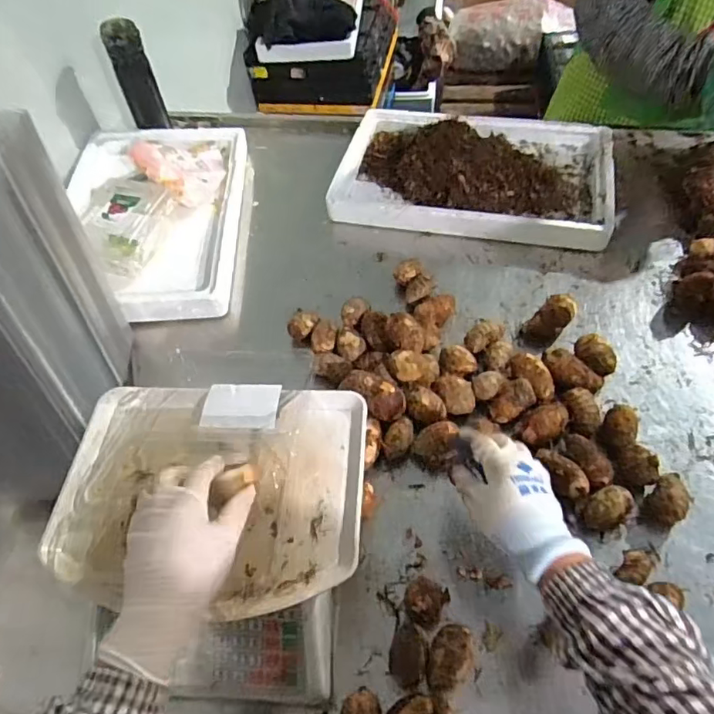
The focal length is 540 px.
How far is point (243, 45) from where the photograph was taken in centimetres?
177.4

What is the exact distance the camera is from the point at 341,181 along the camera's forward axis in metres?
0.977

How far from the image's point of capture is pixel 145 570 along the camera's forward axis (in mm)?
389

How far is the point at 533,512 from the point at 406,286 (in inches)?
17.59

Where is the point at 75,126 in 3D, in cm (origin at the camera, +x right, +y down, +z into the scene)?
(-53.5, -43.7, 102.6)

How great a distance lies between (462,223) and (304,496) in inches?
21.70

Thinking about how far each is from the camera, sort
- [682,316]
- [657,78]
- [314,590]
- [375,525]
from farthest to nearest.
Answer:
[657,78] > [682,316] > [375,525] > [314,590]

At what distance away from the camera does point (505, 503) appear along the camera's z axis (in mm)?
481

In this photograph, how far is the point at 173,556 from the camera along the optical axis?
383mm

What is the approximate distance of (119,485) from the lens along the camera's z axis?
548 mm

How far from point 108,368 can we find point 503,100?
2528mm

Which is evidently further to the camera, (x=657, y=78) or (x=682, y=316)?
(x=657, y=78)

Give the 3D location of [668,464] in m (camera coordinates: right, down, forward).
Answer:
(0.386, 0.133, 0.668)

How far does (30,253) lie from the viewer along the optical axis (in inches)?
21.74

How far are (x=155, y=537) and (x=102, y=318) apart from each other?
0.411 meters

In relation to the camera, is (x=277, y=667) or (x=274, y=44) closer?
(x=277, y=667)

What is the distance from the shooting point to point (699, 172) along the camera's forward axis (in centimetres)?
91.9

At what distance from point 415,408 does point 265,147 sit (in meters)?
0.702

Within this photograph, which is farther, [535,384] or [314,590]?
[535,384]

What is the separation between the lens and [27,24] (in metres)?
0.910

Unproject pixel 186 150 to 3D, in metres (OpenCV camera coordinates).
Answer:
(-0.317, -0.385, 1.008)

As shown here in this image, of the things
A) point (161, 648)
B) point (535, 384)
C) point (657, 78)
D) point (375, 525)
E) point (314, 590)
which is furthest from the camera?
point (657, 78)

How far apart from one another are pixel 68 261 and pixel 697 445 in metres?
0.800
